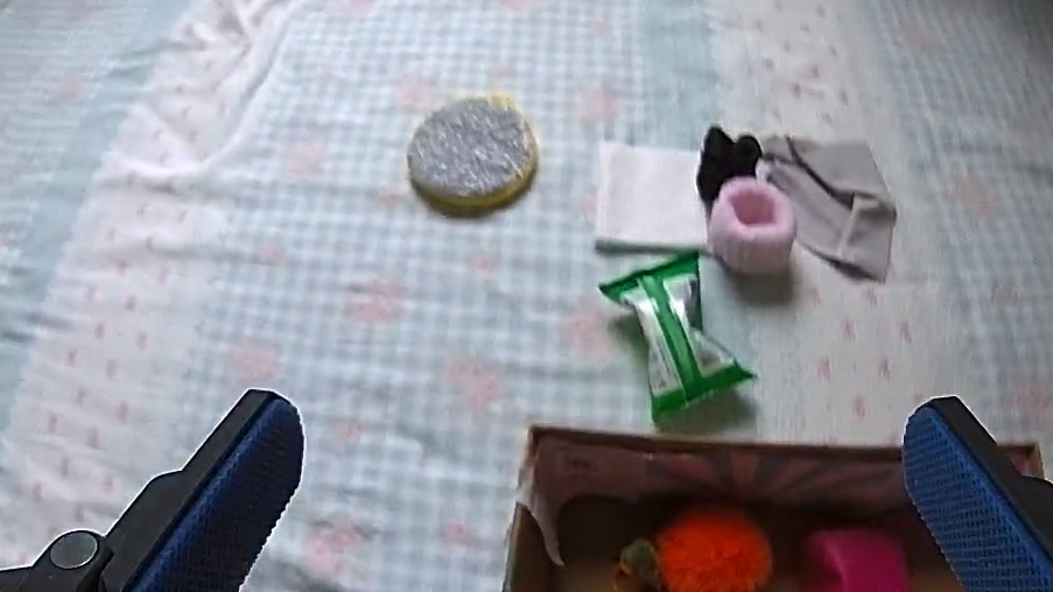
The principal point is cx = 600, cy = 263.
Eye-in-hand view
Provide the 3D position vector of the green wipes pack in the camera's frame, axes x forward, y left, z up, in mm.

(463, -47, -90)

Could you estimate the x, y, z coordinates of the orange fluffy ball relative to the camera? I'd like them in mm, and the axes are x forward, y left, z up.

(361, -57, -199)

Provide the 3D position vector of the round grey-and-yellow sponge in the camera's frame, axes x forward, y left, z up, in mm.

(580, 108, 36)

